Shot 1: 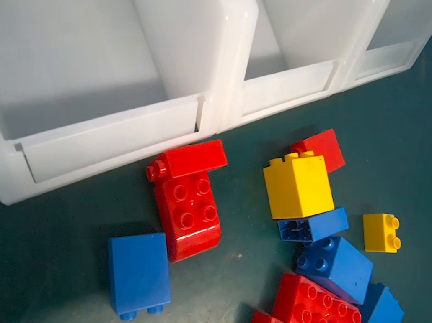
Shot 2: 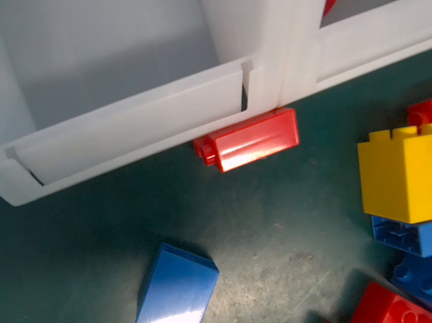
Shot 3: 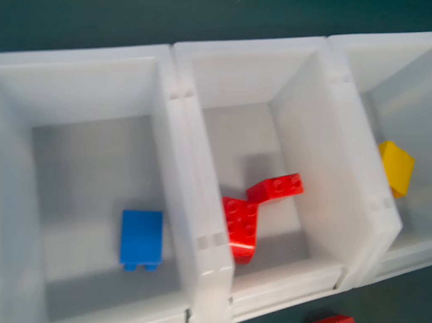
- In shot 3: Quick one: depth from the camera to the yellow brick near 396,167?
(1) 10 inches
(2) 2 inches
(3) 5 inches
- (1) 10 inches
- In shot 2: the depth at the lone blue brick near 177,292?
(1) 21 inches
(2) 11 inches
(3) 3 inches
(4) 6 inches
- (4) 6 inches
